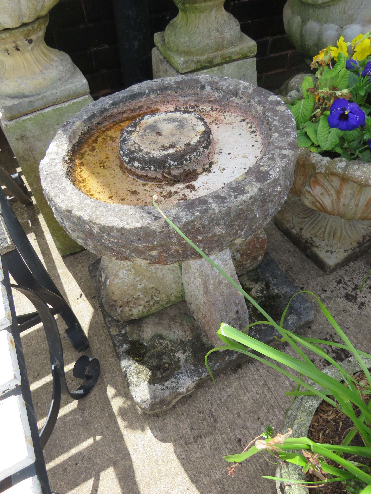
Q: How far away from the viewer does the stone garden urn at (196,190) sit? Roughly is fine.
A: 93 cm.
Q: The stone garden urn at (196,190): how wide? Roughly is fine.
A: 49 cm.
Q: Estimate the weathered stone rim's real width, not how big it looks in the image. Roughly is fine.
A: 47 cm.
